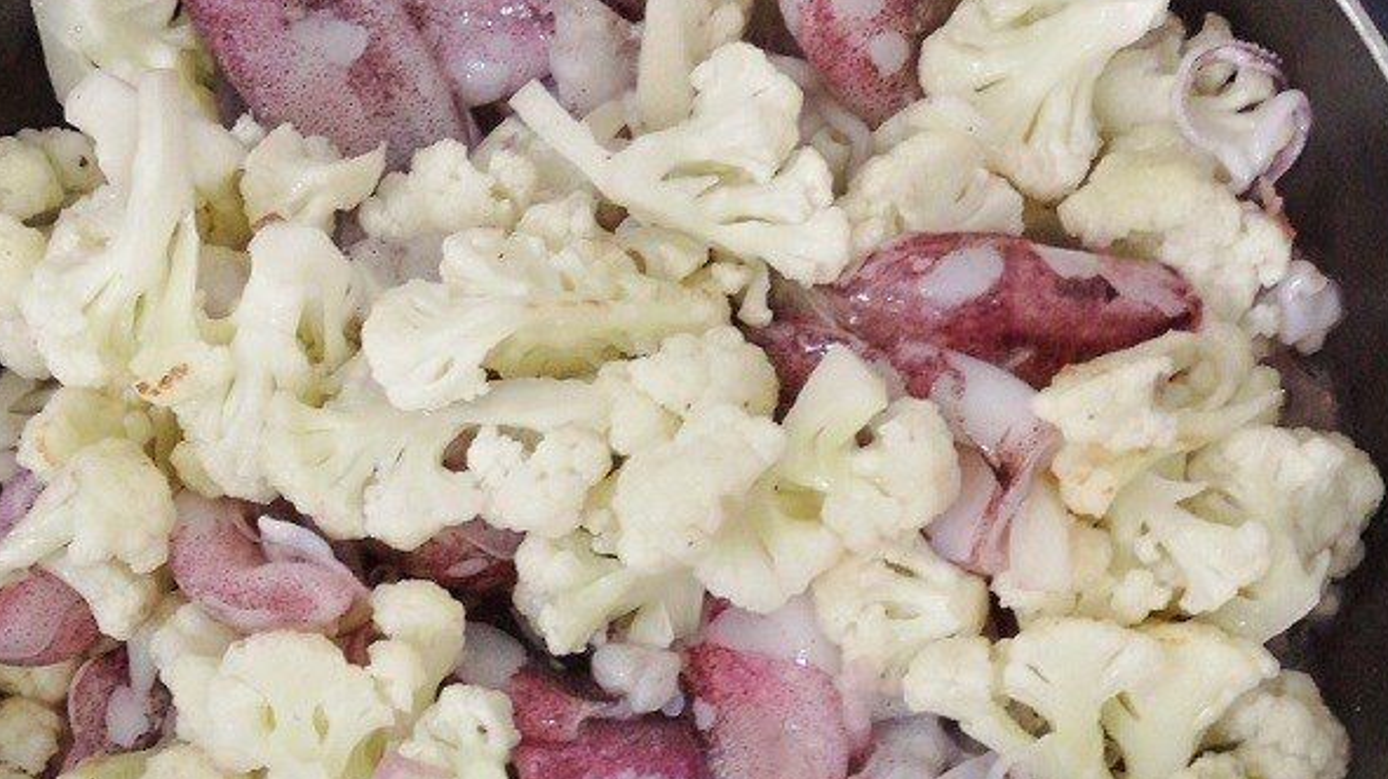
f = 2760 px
**Question:** Calculate the distance from the squid piece at (1008, 301) to the white cauliflower at (527, 310). Tell me briefly.
**Answer:** approx 77 mm

**Question:** how far away is point (400, 658) from the camera in this shot
Tell me briefly.
**Answer:** 442 mm, roughly.

**Question:** Would you say point (1234, 41) sits under 670 mm away from the camera?
**Answer:** yes

**Question:** Between point (1382, 552) and point (1234, 41), how far is it? Tell me briefly.
**Answer:** Close to 91 mm.

**Question:** Tell me the distance from the camera to the white cauliflower at (527, 310). Answer in a sentence.
**Answer:** That's 430 mm.

**Question:** Tell me how far into the scene the squid piece at (1008, 301) sits, measured from the camera. Answer in a sentence.
**Answer:** The camera is 440 mm from the squid piece at (1008, 301).

**Question:** Please tell me the depth of point (198, 350) as seen from the camera. Answer in a sentence.
**Answer:** That's 447 mm.

**Question:** depth of point (1382, 552)
Tell me briefly.
**Answer:** Close to 467 mm.

